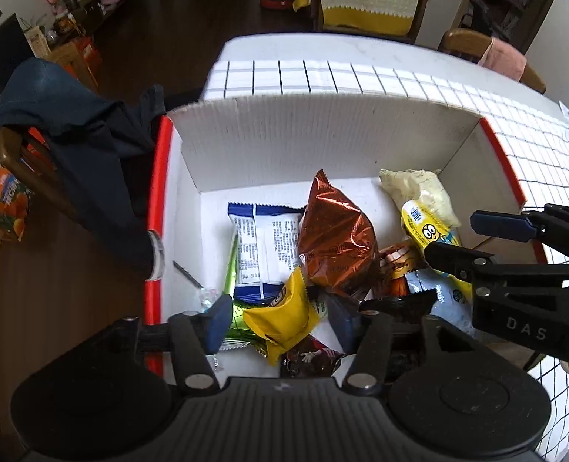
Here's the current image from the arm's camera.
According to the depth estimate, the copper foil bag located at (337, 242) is 0.188 m from the camera.
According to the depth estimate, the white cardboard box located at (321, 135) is 0.221 m from the camera.
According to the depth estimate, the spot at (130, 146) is 0.609 m from the camera.
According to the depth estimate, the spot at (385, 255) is 0.213 m from the camera.
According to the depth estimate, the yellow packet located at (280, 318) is 0.170 m from the camera.
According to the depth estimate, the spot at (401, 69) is 0.384 m from the camera.
